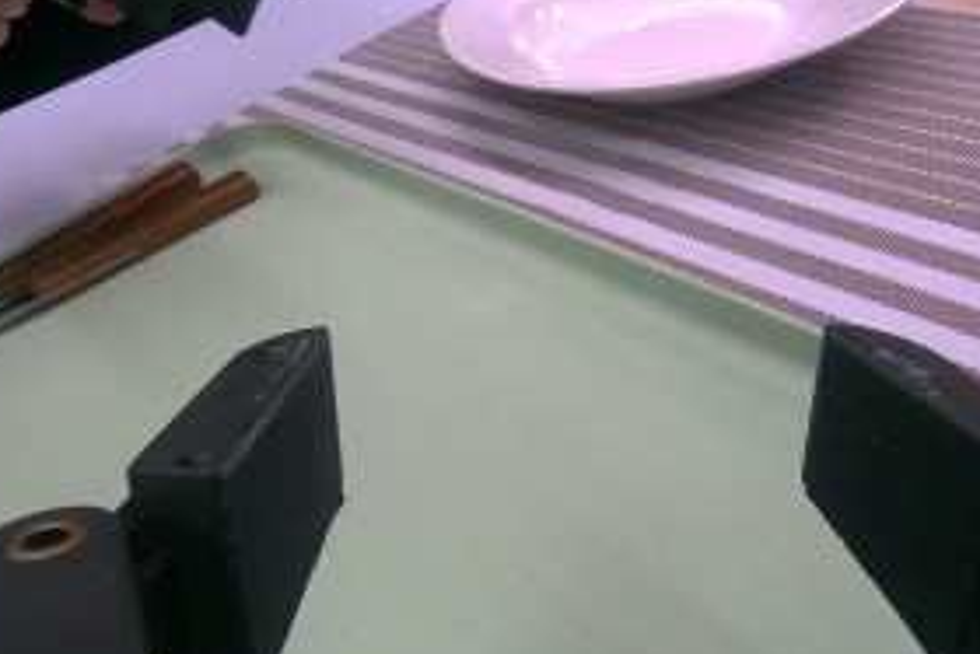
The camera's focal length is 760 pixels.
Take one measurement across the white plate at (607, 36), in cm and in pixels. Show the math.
Actual span ≈ 16.7 cm
Edges: (442, 38), (841, 38)
Span in pixels = 841 − 442 = 399 px
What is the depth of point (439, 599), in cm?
18.0
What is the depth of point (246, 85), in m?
0.441
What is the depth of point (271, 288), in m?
0.284
